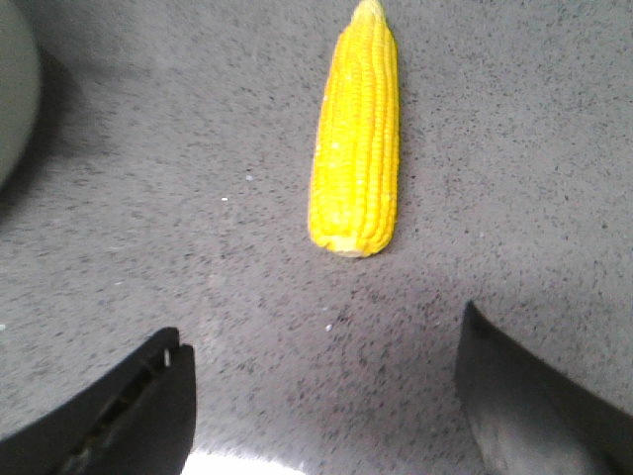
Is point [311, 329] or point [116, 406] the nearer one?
point [116, 406]
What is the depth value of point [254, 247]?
0.309 metres
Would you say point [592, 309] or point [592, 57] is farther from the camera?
point [592, 57]
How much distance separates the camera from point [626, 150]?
0.325 metres
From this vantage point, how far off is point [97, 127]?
0.343 metres
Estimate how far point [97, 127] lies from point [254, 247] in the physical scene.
0.145 metres
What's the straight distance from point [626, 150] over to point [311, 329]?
0.239 metres
